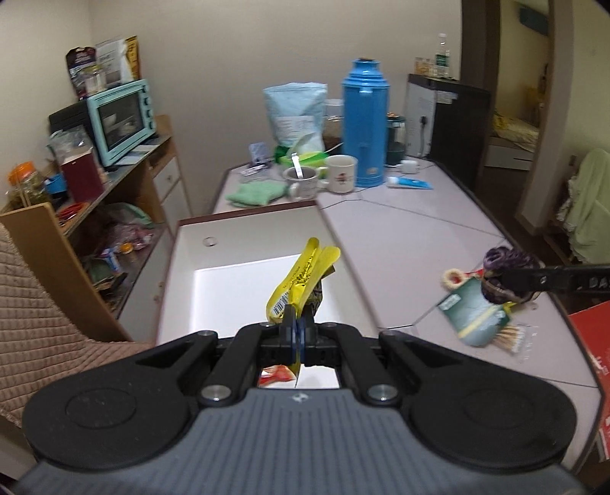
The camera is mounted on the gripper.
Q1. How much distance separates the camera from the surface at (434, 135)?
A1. 1.017 m

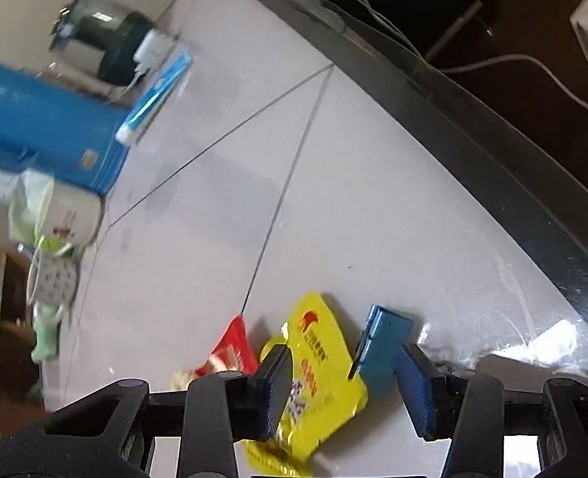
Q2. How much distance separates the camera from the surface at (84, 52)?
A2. 0.621 m

